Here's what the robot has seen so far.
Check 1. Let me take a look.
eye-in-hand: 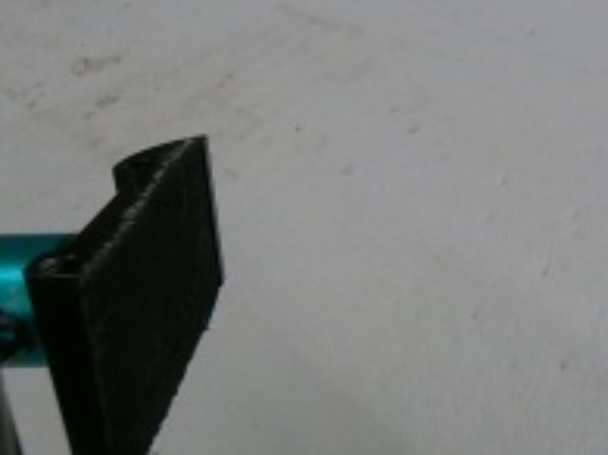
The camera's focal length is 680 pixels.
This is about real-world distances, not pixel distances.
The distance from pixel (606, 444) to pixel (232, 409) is 98 mm.
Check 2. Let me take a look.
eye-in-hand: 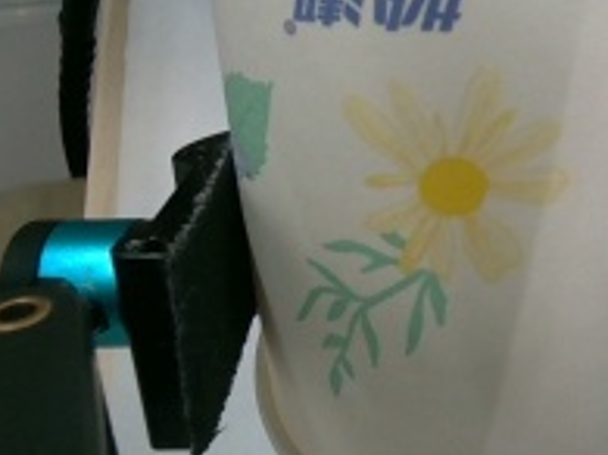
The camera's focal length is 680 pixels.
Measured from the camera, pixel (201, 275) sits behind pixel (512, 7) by 22 mm.
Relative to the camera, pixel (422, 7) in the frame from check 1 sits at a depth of 319 mm.
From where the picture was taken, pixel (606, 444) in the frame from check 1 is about 165 mm away.
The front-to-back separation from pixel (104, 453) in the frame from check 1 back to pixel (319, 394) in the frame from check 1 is 108 mm.
